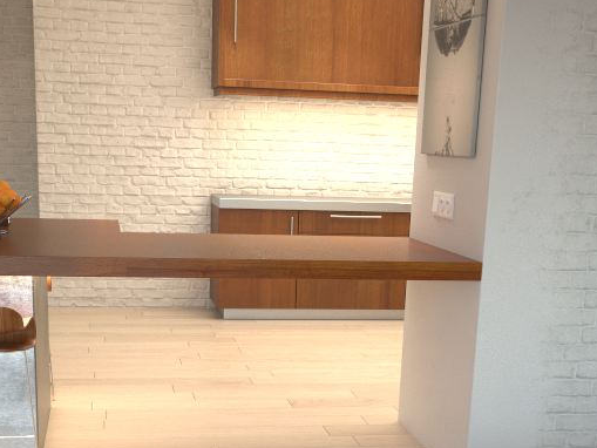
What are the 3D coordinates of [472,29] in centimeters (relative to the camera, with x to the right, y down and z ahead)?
(68, -74, 420)

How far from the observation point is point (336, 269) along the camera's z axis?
392 cm

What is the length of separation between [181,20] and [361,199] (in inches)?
75.4

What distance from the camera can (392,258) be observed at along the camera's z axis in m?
4.05

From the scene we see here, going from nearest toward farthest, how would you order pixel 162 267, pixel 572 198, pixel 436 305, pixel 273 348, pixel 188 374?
1. pixel 162 267
2. pixel 572 198
3. pixel 436 305
4. pixel 188 374
5. pixel 273 348

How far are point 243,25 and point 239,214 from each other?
4.42 feet

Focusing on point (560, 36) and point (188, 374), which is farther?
point (188, 374)

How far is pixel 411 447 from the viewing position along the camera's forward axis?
15.2ft

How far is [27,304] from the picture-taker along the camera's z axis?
13.3 ft

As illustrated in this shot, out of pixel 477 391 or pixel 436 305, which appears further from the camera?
pixel 436 305

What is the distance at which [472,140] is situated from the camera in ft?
13.6

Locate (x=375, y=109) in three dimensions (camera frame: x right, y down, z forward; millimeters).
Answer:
(618, -887, 8486)

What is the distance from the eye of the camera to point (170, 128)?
820 cm

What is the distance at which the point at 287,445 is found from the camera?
459 cm

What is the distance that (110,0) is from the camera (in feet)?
26.4

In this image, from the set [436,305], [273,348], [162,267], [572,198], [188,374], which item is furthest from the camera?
[273,348]

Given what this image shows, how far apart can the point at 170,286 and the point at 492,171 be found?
4695 millimetres

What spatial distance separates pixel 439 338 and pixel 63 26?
4648mm

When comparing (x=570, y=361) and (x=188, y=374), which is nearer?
(x=570, y=361)

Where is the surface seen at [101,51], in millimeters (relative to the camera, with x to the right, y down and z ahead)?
(-1481, -1267, 8057)

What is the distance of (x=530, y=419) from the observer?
413cm

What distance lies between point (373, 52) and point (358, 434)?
13.0 feet

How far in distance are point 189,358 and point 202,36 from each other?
286cm
